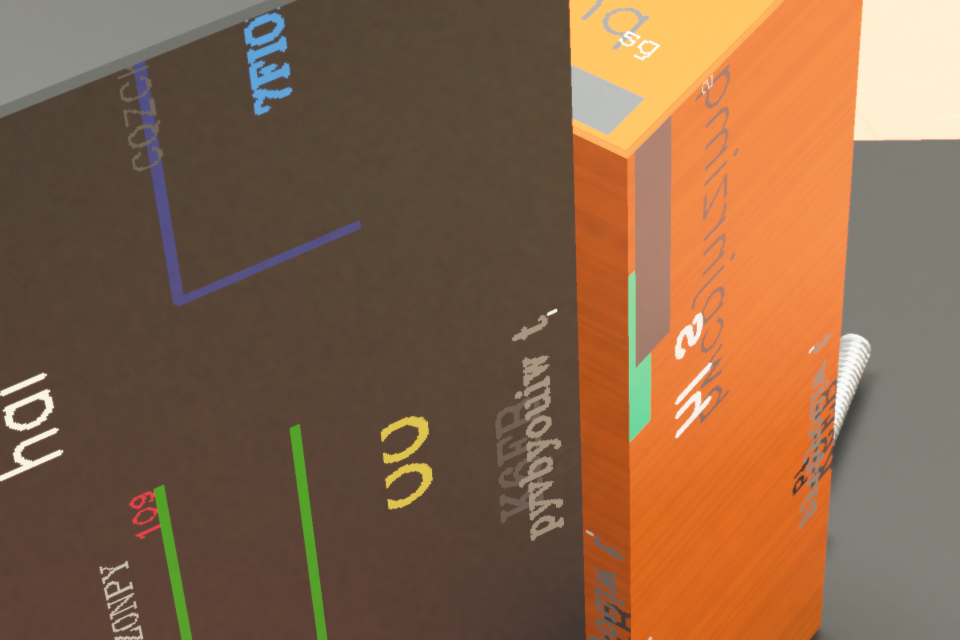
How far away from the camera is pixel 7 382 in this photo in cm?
32.3

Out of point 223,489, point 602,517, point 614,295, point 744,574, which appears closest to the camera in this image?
point 223,489

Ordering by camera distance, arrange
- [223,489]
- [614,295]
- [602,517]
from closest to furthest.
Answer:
[223,489] → [614,295] → [602,517]

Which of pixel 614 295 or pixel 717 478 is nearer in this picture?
pixel 614 295

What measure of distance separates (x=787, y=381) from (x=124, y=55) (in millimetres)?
277

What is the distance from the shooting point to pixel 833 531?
2.164ft

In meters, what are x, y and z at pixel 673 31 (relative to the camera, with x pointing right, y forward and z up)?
(0.031, 0.481, 0.046)

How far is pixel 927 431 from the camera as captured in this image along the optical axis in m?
0.68

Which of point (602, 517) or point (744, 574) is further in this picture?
point (744, 574)

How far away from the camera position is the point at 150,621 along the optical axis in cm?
36.2

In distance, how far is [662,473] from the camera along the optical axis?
20.83 inches

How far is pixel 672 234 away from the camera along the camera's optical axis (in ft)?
1.60

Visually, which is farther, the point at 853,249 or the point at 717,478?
the point at 853,249

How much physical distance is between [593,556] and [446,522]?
0.16 meters

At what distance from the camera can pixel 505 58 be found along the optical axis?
0.33 meters

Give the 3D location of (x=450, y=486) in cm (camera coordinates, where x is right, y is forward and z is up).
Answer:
(-0.4, 37.6, -2.1)

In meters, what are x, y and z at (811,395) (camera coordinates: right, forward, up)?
(0.064, 0.575, -0.014)

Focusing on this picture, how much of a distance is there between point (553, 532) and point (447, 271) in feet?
0.19

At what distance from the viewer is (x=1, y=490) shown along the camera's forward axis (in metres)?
0.33

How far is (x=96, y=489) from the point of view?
1.121 feet

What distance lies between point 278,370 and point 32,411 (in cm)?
3.1

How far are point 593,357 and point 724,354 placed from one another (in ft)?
0.12

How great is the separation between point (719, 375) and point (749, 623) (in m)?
0.09
